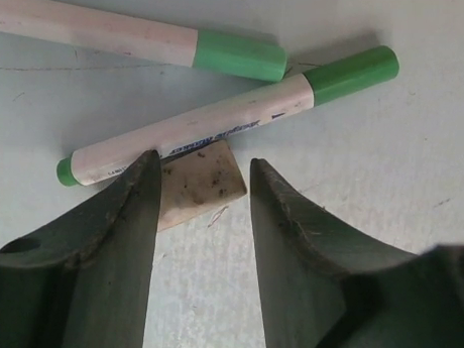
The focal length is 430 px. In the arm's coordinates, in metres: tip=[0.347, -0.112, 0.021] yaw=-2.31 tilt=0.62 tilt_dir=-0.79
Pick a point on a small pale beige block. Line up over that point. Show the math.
Small pale beige block: pixel (203, 184)
Going straight down, the gripper lands at: (202, 167)
Gap right in the image ≈ 0.001 m
Gap up in the image ≈ -0.006 m
Image right, in the arm's axes = (cos(yaw), sin(yaw)) = (cos(-2.31), sin(-2.31)) = (-0.674, -0.739)
Image up, in the arm's axes = (-sin(yaw), cos(yaw)) = (0.739, -0.674)
Move = gap right × image right + gap up × image up = 0.001 × (-0.674, -0.739) + (-0.006) × (0.739, -0.674) = (-0.005, 0.003) m
New position = tip + move = (0.347, -0.112) + (-0.005, 0.003) = (0.342, -0.109) m
Distance to move = √((-0.005)² + 0.003²) = 0.006 m
Lined up to begin with (within 0.02 m)? 0.006 < 0.02, so yes
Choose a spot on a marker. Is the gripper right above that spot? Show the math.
Marker: pixel (247, 111)
Going straight down, the gripper lands at: (202, 167)
Gap right in the image ≈ 0.016 m
Gap up in the image ≈ 0.019 m
Image right, in the arm's axes = (cos(yaw), sin(yaw)) = (cos(-2.31), sin(-2.31)) = (-0.674, -0.739)
Image up, in the arm's axes = (-sin(yaw), cos(yaw)) = (0.739, -0.674)
Move = gap right × image right + gap up × image up = 0.016 × (-0.674, -0.739) + 0.019 × (0.739, -0.674) = (0.003, -0.025) m
New position = tip + move = (0.347, -0.112) + (0.003, -0.025) = (0.350, -0.137) m
Distance to move = √(0.003² + (-0.025)²) = 0.025 m
Lined up (within 0.02 m)? 0.025 ≥ 0.02, so no
